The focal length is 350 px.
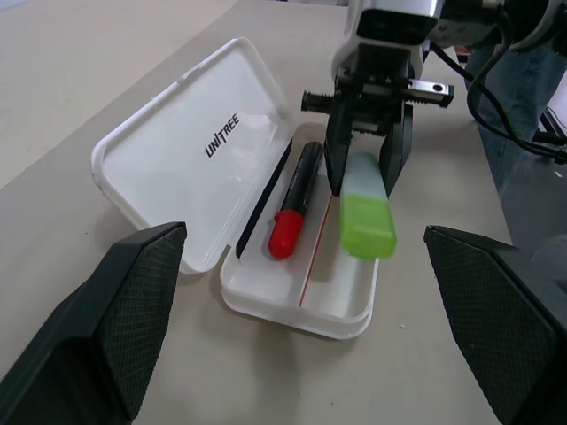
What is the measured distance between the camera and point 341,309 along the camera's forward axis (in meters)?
0.204

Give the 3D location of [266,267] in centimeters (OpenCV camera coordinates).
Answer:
(-1.0, 3.4, 22.3)

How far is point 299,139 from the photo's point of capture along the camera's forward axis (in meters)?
0.319

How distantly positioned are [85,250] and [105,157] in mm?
98

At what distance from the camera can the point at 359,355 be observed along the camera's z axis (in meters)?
0.189

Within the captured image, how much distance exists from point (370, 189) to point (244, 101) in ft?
0.462

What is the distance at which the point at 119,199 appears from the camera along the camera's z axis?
0.170 m

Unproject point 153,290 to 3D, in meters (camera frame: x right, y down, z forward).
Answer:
(-0.029, 0.017, 0.077)

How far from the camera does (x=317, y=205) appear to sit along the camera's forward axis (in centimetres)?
26.3

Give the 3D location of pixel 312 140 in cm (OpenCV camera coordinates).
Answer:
(2.7, -6.7, 31.8)

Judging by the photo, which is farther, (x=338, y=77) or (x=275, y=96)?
(x=275, y=96)

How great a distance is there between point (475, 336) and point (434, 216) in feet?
0.637

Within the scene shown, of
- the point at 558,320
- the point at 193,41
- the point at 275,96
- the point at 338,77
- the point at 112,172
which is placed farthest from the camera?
the point at 193,41

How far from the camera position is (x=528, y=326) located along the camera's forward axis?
0.061 m

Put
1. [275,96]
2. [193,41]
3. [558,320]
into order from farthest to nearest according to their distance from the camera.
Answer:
[193,41] → [275,96] → [558,320]

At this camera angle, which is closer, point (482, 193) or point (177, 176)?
point (177, 176)

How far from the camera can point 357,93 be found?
221 millimetres

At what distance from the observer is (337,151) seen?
21.5 centimetres

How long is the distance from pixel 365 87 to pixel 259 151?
10.0 centimetres

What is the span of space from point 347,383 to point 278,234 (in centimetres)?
9.6

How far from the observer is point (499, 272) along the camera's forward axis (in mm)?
69

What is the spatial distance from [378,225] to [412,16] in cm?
10.7

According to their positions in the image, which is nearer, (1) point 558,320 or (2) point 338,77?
(1) point 558,320
